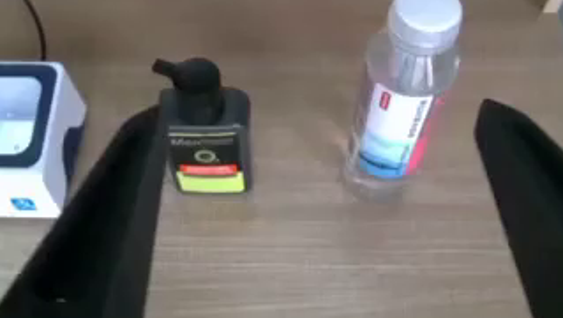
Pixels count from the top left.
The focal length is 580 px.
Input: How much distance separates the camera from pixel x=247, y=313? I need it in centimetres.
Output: 44.5 centimetres
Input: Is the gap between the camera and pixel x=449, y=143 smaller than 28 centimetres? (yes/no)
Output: no
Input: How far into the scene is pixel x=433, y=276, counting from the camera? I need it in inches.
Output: 18.4 inches
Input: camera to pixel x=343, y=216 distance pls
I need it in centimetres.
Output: 49.1 centimetres
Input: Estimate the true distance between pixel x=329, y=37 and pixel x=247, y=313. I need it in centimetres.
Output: 29.1 centimetres
